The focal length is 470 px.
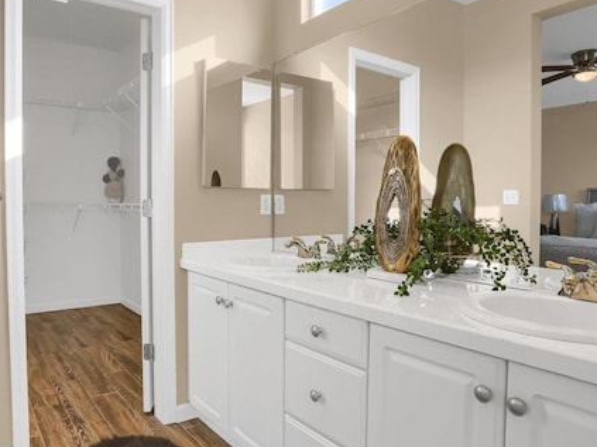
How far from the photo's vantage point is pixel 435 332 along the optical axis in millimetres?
1199

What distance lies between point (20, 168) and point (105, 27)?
8.62 feet

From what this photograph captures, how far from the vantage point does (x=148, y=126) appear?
2.36 metres

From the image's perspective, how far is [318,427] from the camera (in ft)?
5.17

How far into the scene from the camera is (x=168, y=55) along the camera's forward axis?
227cm

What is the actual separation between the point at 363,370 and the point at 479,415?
353 mm

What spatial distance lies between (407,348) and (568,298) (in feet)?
1.66

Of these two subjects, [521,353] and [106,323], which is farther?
[106,323]

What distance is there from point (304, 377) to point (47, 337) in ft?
9.48

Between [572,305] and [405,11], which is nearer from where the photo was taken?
[572,305]

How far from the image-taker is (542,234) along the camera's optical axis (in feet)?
5.29

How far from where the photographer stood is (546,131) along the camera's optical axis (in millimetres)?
1573

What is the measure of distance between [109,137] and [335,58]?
127 inches

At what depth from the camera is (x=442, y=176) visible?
5.96ft

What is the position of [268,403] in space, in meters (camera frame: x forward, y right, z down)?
(1.80, -0.12, 0.68)

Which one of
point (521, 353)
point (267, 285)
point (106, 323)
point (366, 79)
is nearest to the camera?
point (521, 353)

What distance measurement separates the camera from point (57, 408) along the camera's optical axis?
2465 mm

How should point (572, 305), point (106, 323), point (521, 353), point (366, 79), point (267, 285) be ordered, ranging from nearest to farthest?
1. point (521, 353)
2. point (572, 305)
3. point (267, 285)
4. point (366, 79)
5. point (106, 323)

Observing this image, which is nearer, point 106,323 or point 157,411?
point 157,411

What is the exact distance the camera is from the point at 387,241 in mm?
1836

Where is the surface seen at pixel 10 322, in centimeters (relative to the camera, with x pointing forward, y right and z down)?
(189, -120, 41)

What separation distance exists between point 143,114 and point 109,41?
8.37 feet

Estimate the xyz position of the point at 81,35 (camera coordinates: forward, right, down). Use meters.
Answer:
(4.18, -2.02, -1.74)
